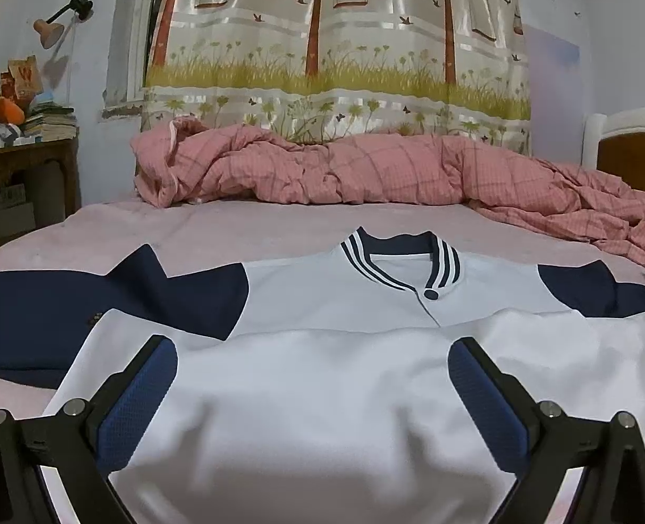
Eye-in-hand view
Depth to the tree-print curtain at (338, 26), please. roughly 89 centimetres
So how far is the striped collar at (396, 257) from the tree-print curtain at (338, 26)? roughly 90 centimetres
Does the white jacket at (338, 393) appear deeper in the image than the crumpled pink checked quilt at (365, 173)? no
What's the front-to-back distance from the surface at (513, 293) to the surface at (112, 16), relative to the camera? roughly 47 centimetres
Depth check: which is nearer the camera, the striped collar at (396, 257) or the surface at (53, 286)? the surface at (53, 286)
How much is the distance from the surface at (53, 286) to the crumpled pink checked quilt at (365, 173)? roughly 72 centimetres
